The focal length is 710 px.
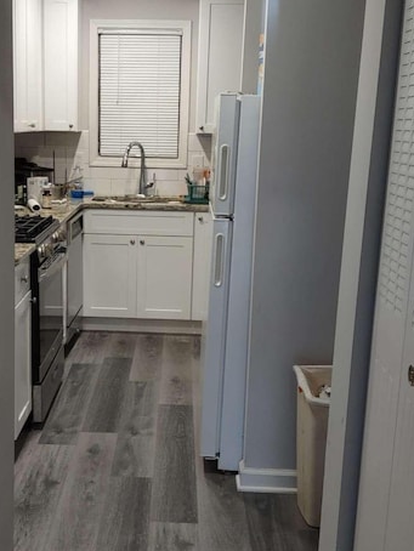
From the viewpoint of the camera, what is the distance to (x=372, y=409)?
194 cm

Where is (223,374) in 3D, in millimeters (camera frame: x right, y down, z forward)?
(71, 430, 3113)

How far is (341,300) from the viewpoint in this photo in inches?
85.2

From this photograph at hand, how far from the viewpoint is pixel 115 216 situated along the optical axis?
492 centimetres

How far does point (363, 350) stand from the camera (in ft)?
6.56

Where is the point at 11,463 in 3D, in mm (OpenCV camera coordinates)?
(-620, 594, 2214)

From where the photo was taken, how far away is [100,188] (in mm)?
5503

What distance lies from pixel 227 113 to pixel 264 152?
9.3 inches

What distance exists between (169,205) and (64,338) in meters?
1.24

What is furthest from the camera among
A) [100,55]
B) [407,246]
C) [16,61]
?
[100,55]

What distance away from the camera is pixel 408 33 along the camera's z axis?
1760mm

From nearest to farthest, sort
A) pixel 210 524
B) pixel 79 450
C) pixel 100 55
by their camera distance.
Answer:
pixel 210 524 < pixel 79 450 < pixel 100 55

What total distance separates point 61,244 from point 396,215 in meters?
2.52

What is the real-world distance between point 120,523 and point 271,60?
1.87m

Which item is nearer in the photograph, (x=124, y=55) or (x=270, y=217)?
(x=270, y=217)

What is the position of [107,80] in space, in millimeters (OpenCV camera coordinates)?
(-759, -1482, 5368)

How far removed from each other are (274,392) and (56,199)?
9.41 feet

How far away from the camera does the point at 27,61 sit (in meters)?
4.51

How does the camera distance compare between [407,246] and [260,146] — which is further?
[260,146]

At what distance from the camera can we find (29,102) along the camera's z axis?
4.58m

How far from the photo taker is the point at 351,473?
2056 millimetres

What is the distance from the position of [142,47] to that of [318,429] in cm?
359
